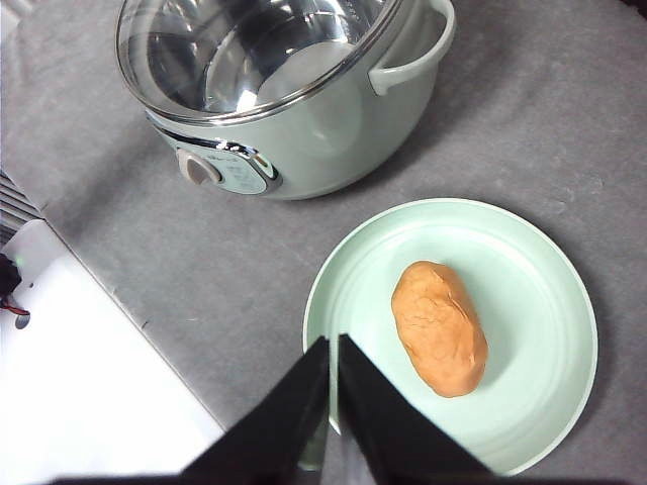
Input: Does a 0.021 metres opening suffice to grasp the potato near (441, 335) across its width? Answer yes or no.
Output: No.
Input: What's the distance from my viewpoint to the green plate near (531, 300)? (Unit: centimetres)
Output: 32.9
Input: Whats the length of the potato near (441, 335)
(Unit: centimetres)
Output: 9.0
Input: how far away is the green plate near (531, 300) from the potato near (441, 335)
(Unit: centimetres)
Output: 8.2
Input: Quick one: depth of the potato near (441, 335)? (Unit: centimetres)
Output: 29.5
